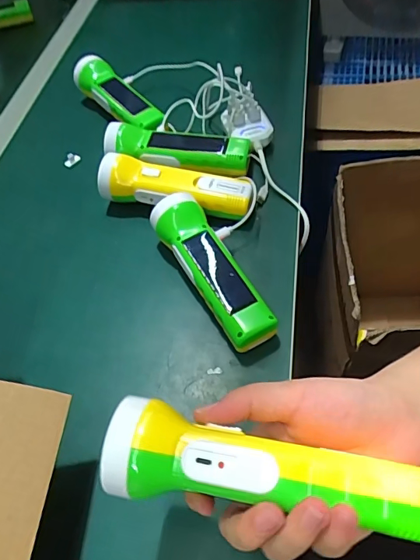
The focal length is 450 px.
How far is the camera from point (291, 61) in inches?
34.73

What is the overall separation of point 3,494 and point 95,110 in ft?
1.683

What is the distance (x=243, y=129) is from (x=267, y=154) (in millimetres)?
42

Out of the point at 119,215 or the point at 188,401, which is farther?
the point at 119,215

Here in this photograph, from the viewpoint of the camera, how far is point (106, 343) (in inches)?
16.08

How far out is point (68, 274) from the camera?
46.4 cm

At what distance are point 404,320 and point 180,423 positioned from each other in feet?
3.521

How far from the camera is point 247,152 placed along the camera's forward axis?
52.9 centimetres

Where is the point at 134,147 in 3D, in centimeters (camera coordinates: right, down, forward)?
(-8.7, -15.4, 52.0)

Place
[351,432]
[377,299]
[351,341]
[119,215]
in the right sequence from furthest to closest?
[377,299] > [351,341] > [119,215] > [351,432]

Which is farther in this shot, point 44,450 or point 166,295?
point 166,295

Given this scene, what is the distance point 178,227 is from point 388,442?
0.266m

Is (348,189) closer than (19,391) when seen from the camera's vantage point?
No

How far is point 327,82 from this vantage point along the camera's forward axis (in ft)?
3.409

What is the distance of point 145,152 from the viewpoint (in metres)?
0.509

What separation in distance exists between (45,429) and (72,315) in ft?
0.512

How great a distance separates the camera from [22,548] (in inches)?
10.17

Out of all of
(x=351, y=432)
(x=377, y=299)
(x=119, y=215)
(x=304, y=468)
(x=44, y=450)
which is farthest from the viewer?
(x=377, y=299)

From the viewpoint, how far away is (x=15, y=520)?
26.3 centimetres

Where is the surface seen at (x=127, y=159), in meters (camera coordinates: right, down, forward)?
(-0.090, -0.132, 0.488)

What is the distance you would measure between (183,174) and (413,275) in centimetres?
86.3

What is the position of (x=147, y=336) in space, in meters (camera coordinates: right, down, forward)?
(-0.058, 0.052, 0.416)

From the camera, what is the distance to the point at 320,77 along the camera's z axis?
1.046 m
